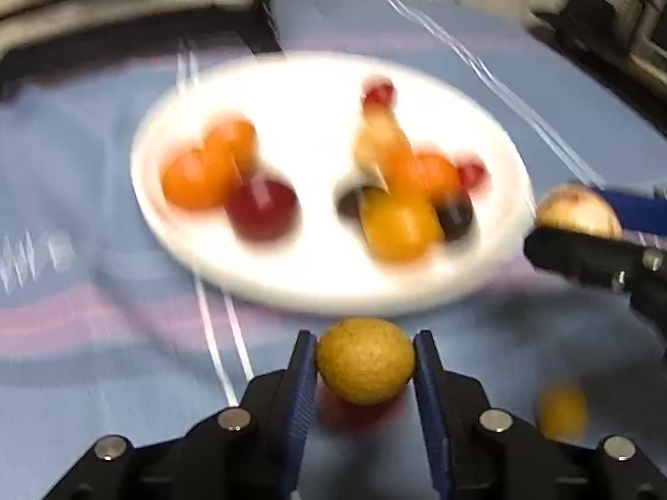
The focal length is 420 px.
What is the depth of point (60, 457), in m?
0.127
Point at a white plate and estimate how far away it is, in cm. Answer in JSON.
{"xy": [301, 101], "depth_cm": 32.3}
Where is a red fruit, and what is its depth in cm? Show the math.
Position in the image: (263, 207)
Edge pixels: (231, 224), (295, 194)
Span in the image = sqrt((295 - 231)^2 + (224 - 194)^2) = 71 px
True span ≈ 3.6 cm
Depth = focal length * true span / span in the image = 420 * 3.6 / 71 = 21.3 cm
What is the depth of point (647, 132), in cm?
41.6
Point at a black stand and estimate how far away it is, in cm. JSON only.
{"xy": [109, 40], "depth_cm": 32.9}
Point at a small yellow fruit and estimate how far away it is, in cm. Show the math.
Position in the image: (364, 357)
Edge pixels: (365, 318), (365, 405)
Span in the image = 405 - 318 = 87 px
True span ≈ 2.4 cm
Depth = focal length * true span / span in the image = 420 * 2.4 / 87 = 11.6 cm
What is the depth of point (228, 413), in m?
0.076
